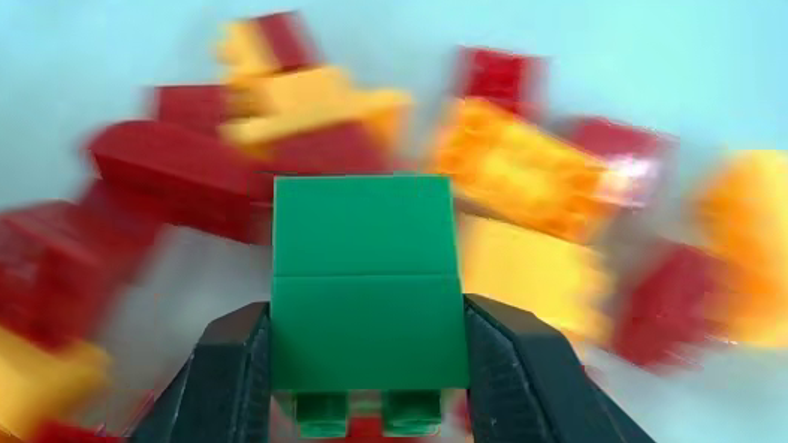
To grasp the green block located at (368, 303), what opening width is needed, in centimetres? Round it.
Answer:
3 cm.
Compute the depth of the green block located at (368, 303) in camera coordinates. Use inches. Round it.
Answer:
4 in.
